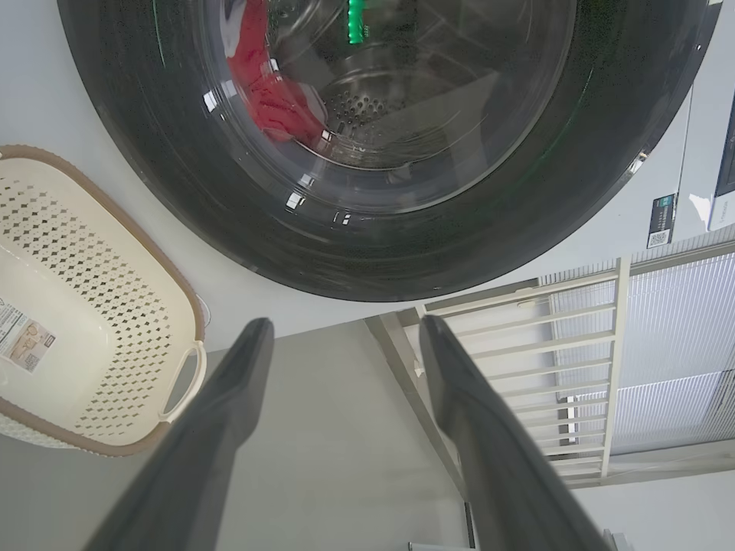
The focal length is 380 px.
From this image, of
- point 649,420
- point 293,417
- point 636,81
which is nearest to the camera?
point 636,81

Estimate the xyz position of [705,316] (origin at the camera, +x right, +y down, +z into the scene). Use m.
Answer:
(1.651, 0.200, 1.854)

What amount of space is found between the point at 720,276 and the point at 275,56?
213.2 cm

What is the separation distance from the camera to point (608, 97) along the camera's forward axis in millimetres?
319

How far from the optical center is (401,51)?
15.49 inches

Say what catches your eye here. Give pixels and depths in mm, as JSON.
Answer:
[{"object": "white railing", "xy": [545, 359], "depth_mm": 1947}]

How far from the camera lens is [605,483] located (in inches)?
112.04

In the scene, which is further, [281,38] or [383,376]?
[383,376]

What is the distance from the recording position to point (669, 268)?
5.521 feet

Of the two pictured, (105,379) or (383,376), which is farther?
(383,376)

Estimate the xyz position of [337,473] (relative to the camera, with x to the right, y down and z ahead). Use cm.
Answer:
(-8.9, 59.3, 107.9)

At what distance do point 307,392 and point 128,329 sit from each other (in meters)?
0.623

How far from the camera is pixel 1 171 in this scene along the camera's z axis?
0.336 meters

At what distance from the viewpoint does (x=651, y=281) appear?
1.726 metres

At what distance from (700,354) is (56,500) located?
2.721 metres

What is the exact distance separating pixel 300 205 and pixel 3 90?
31.7 cm

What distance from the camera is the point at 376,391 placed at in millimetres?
1649

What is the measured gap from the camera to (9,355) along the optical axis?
0.382 metres
